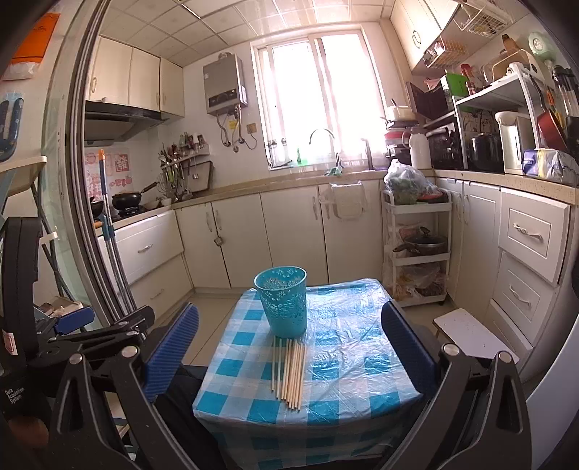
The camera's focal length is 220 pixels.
- To reach the metal rack at (393, 209) from the image centre, should the gripper move towards or away from the image's right edge?
- towards
- Using clock directions with 12 straight ahead, is the metal rack at (393, 209) nearer 9 o'clock or 3 o'clock for someone behind the camera facing the same way?
- 3 o'clock
